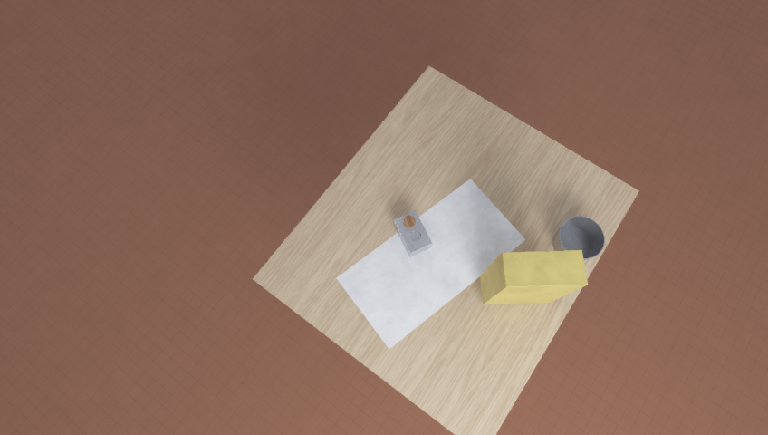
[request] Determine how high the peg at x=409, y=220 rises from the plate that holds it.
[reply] 1 centimetre
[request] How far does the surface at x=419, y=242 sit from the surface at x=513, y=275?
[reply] 27 centimetres
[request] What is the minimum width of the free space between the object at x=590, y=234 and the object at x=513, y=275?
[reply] 5 centimetres
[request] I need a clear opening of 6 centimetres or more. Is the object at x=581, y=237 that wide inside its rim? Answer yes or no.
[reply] Yes
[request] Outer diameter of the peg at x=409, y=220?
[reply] 3 centimetres
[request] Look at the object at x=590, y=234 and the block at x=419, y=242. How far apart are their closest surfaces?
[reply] 30 centimetres
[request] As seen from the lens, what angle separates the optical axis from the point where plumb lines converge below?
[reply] 19 degrees
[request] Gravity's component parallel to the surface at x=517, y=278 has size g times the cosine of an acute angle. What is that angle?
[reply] 90 degrees
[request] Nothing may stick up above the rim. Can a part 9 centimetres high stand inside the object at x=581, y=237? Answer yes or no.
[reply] No
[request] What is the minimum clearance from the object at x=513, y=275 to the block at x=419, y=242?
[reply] 14 centimetres
